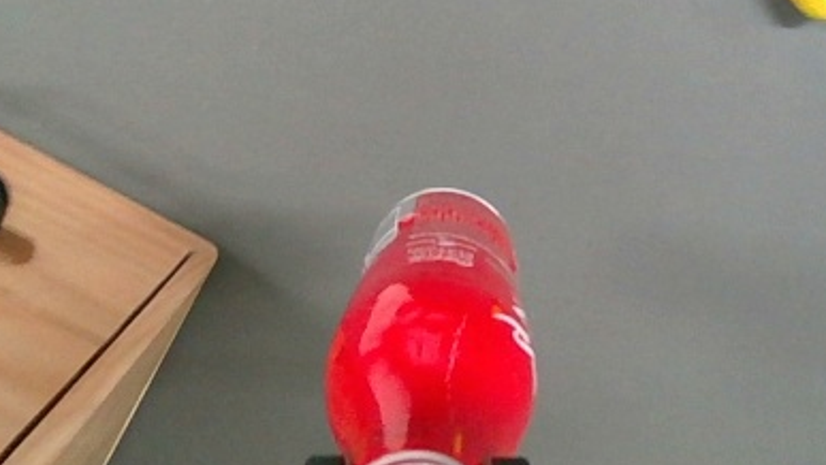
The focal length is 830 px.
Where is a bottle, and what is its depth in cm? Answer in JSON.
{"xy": [432, 380], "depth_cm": 17.0}
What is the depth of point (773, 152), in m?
0.557
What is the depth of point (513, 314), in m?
0.198
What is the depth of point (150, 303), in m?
0.456
